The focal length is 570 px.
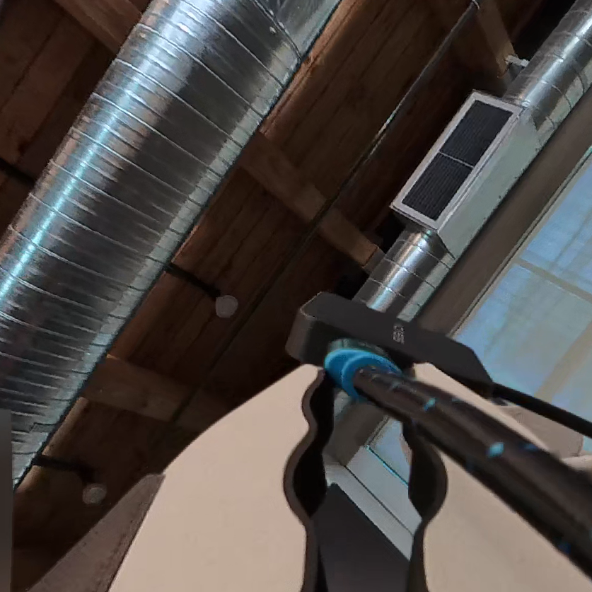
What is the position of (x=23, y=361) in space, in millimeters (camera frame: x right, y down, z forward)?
(-868, 247, 1987)

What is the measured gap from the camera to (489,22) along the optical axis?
119.18 inches

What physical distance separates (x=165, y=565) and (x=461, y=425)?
4.5cm

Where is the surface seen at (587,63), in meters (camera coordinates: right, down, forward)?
(1.418, -1.073, 2.828)

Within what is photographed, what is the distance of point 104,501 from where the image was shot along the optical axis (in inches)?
131.00

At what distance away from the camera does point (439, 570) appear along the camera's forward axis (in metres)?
0.07

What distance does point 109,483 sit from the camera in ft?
10.84

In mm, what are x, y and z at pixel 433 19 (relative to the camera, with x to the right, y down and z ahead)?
(755, -1386, 3246)

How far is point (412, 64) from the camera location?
10.787ft

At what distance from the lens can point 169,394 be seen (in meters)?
2.98

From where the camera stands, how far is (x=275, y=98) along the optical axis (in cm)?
209.1

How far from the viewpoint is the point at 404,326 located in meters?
0.20

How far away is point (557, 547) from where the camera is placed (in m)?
0.06
